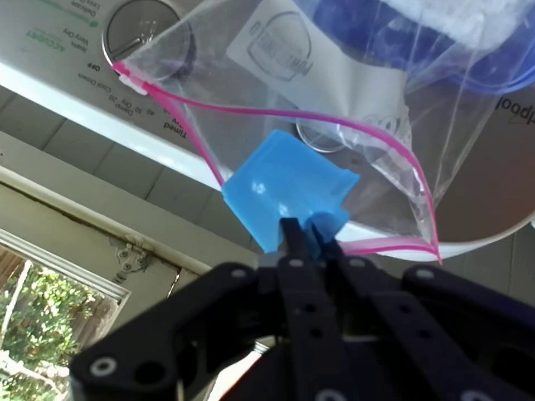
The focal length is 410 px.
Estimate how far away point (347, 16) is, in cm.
31.0
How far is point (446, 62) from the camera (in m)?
0.312
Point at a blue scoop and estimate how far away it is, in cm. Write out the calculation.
Pixel: (282, 175)
Endpoints: (254, 238), (325, 158)
Size in the image = sqrt((325 - 254)^2 + (238 - 158)^2) = 107 px
True size: about 4.6 cm
Distance = focal length * true size / size in the image = 410 * 4.6 / 107 = 17.6 cm
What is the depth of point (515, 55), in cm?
29.4
